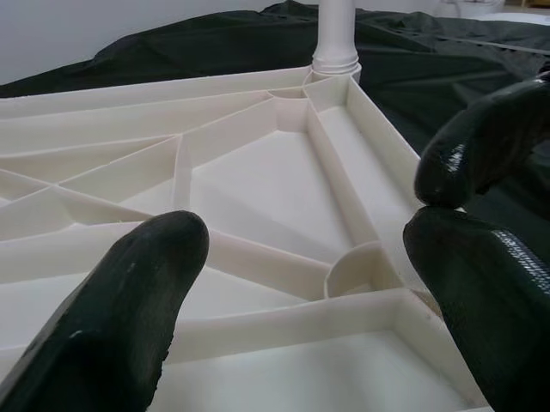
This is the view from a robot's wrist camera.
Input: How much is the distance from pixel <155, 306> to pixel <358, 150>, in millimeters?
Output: 237
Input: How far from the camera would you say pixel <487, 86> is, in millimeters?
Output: 363
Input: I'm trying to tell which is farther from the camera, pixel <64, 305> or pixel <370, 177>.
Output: pixel <370, 177>
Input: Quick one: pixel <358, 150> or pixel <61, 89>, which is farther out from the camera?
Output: pixel <61, 89>
